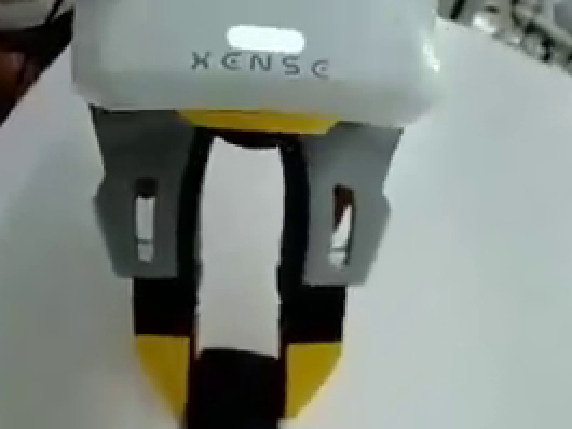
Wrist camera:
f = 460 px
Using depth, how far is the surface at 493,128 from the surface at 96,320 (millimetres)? About 381 mm
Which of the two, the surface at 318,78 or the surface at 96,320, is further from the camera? The surface at 96,320
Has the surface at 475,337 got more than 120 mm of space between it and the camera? Yes
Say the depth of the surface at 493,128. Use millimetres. About 408 mm
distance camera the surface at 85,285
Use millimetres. About 210 mm
